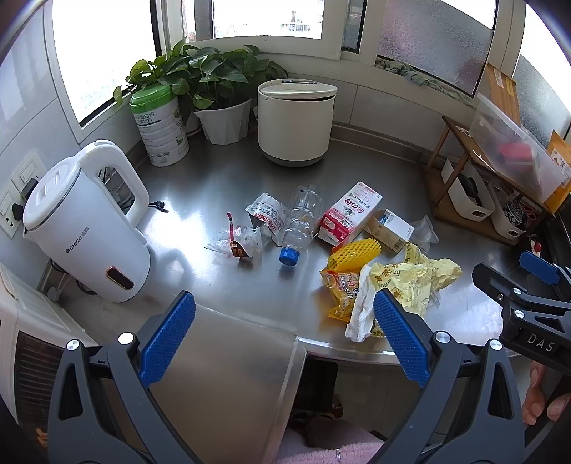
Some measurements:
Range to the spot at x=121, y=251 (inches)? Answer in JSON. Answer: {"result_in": 10.8}
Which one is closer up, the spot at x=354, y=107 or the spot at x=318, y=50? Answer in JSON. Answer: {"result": "spot at x=318, y=50"}
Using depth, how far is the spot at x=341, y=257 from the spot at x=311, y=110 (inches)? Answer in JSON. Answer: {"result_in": 11.5}
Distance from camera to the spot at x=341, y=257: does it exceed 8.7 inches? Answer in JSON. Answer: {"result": true}
